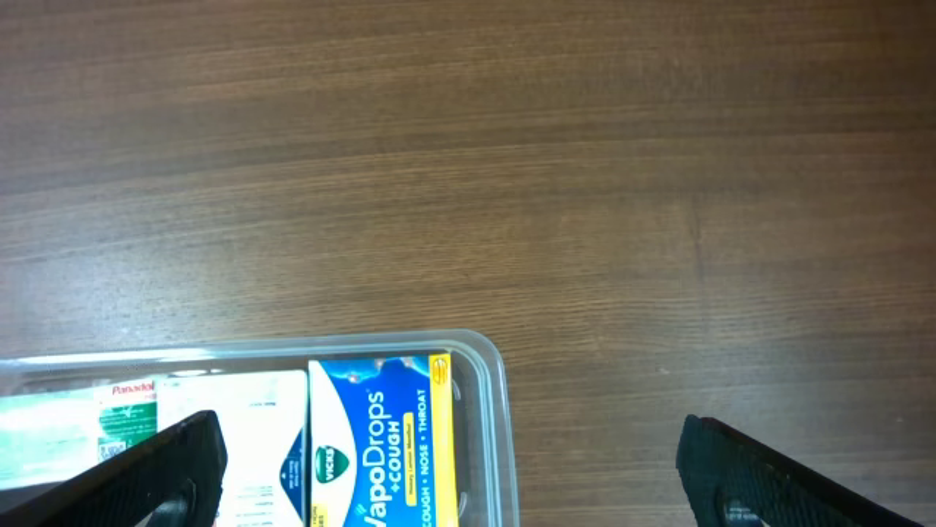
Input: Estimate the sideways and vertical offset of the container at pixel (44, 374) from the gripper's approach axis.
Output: Left 26.7 cm; down 11.7 cm.
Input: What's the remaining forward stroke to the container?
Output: 16.8 cm.
